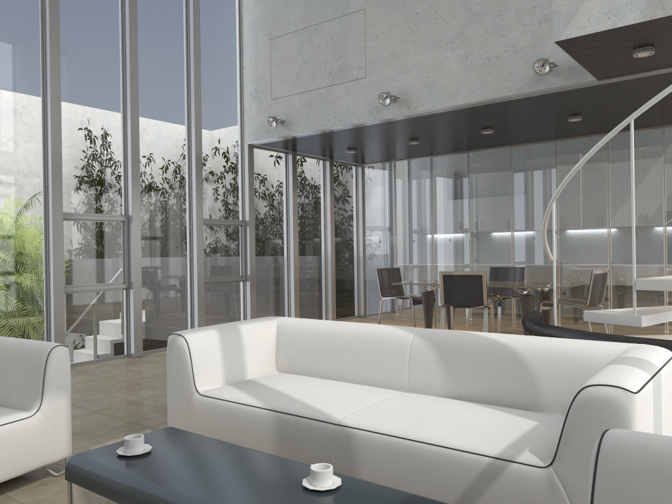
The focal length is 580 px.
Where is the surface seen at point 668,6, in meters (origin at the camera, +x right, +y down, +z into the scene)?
(2.20, -1.63, 3.85)

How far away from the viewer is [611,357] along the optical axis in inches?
106

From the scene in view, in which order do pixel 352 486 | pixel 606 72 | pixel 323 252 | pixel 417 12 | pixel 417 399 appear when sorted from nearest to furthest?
pixel 352 486 < pixel 417 399 < pixel 606 72 < pixel 417 12 < pixel 323 252

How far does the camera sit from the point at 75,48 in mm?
6234

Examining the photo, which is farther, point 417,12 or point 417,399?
point 417,12

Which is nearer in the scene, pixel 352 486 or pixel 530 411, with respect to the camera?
pixel 352 486

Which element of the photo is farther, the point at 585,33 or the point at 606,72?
the point at 606,72

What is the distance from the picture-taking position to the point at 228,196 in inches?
312

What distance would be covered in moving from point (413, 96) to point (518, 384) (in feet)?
14.1

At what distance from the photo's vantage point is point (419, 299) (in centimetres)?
791

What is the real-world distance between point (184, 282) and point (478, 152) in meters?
4.78

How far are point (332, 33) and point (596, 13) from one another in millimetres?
3702

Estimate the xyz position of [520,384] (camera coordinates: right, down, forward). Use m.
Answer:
(0.92, 0.66, 2.89)

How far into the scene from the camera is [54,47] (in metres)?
5.94

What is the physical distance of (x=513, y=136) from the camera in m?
7.87

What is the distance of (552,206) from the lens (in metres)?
3.77

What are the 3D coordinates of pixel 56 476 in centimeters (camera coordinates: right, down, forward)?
(-148, 119, 309)

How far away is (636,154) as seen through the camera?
7585 mm

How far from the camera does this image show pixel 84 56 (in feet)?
20.7

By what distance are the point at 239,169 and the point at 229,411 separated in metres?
5.37

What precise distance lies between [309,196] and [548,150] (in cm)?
364

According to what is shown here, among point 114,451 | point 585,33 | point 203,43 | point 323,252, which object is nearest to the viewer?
point 114,451

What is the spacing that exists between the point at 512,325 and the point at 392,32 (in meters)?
4.57
